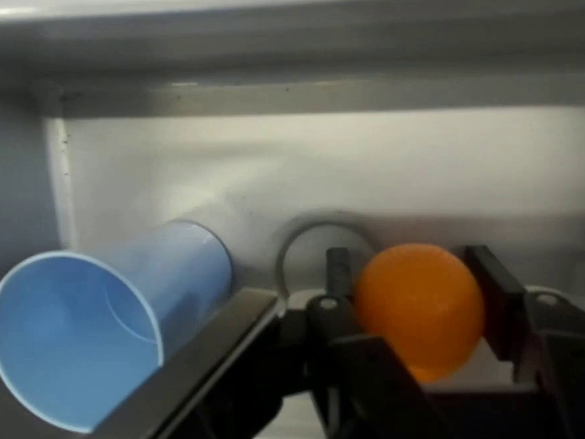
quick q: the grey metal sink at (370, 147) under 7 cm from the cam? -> no
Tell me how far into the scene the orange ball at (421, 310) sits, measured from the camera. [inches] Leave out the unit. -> 5.3
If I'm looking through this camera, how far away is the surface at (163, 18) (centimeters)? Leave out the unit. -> 11.1
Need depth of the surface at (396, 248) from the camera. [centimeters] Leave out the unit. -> 15.2
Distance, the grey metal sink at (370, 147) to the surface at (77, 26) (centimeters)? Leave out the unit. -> 9.1
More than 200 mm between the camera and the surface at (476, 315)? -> no
